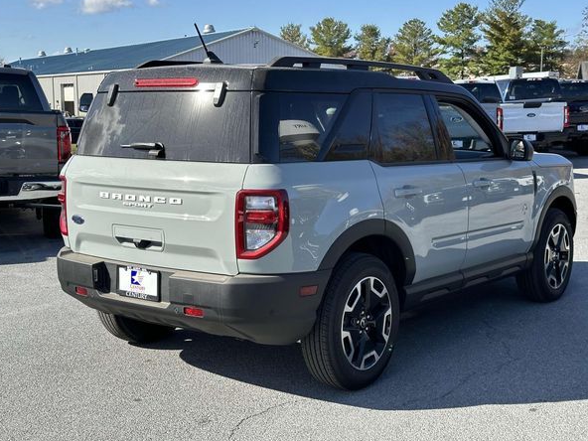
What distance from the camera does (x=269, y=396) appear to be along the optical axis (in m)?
4.38

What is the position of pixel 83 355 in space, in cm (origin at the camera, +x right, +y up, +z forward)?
(-143, -91, 507)

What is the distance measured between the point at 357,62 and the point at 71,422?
2.74m

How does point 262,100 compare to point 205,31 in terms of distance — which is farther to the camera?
point 205,31

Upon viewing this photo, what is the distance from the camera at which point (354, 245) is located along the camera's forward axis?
4490 mm

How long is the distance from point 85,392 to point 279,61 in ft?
7.38

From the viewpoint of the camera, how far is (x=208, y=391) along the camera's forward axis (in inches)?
175

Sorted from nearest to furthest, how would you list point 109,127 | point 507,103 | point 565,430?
point 565,430, point 109,127, point 507,103

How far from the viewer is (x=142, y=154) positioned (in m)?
4.32

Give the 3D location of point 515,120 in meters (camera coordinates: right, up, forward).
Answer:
(5.08, 2.28, 16.91)

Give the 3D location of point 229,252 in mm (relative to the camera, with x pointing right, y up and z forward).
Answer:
(-336, -169, 3906)

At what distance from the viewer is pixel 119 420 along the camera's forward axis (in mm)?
4024

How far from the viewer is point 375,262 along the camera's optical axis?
447 centimetres

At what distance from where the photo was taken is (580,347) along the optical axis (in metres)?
5.19

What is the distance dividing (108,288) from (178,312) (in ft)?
1.90

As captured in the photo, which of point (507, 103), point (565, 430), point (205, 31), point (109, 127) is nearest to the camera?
point (565, 430)

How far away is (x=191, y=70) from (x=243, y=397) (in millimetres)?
1924

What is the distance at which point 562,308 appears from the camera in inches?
245

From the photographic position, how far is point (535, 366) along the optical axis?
482 cm

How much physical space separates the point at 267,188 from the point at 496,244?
98.3 inches

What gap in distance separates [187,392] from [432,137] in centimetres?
235

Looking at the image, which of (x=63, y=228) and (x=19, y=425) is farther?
(x=63, y=228)

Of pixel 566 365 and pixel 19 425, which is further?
pixel 566 365
